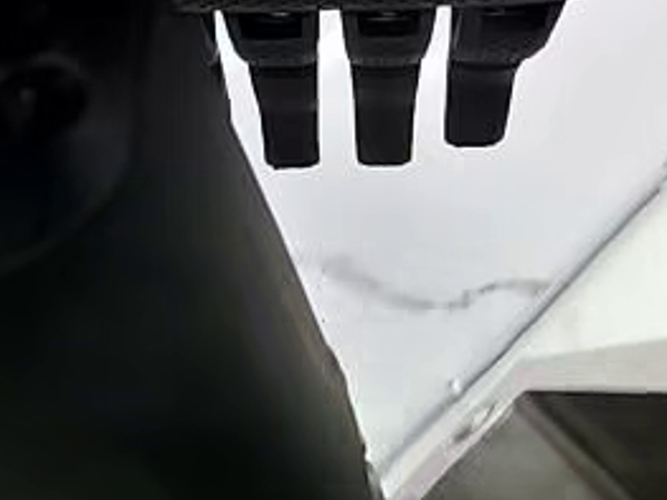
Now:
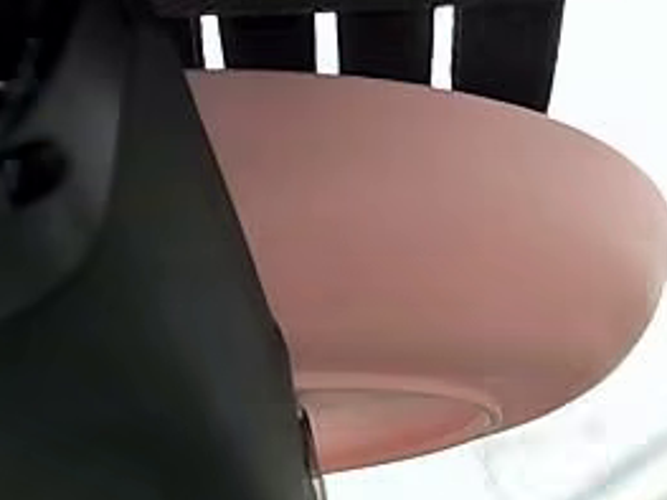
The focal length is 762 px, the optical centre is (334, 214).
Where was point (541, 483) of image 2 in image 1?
out of view
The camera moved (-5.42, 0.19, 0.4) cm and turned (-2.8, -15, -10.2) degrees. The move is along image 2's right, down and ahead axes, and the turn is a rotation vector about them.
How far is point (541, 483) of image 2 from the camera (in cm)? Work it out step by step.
Same point in image 1: out of view, so can't triangulate
Estimated depth ≈ 46.8 cm
